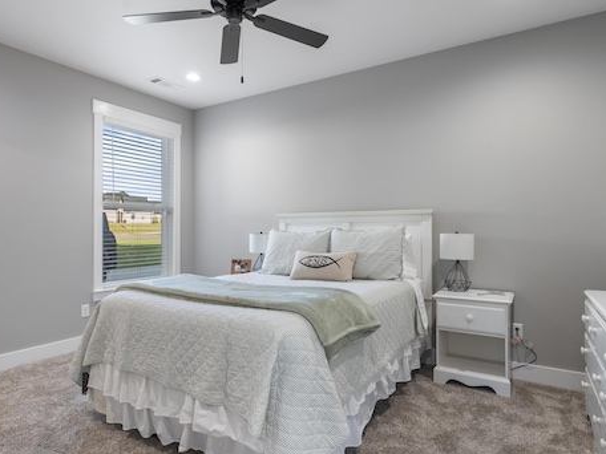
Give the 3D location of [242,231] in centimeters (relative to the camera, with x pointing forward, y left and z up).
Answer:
(427, 71, -6)

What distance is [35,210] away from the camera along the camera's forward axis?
3203 millimetres

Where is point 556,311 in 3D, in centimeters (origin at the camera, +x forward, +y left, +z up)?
(265, -186, -62)

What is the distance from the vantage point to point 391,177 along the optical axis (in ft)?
10.9

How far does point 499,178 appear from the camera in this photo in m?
2.85

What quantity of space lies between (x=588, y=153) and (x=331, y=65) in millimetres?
2182

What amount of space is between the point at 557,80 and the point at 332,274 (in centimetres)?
218

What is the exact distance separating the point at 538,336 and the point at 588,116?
5.35 ft

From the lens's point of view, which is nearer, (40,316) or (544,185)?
(544,185)

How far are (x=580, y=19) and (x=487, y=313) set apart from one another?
2.21 meters

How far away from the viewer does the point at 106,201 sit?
3.81 metres

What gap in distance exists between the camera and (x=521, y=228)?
9.07 ft

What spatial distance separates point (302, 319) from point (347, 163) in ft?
7.41

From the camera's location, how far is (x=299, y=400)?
1419 millimetres

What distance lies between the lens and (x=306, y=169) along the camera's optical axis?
3.83m

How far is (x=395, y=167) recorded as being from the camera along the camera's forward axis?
130 inches

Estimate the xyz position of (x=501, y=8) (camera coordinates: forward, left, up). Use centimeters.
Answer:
(251, -136, 150)

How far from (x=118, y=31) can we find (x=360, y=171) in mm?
2309

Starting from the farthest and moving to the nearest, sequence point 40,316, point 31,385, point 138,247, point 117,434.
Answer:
point 138,247
point 40,316
point 31,385
point 117,434

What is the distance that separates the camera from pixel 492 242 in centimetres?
288

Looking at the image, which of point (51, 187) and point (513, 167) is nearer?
point (513, 167)

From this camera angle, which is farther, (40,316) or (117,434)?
(40,316)

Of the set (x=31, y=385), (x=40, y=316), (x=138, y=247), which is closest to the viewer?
(x=31, y=385)
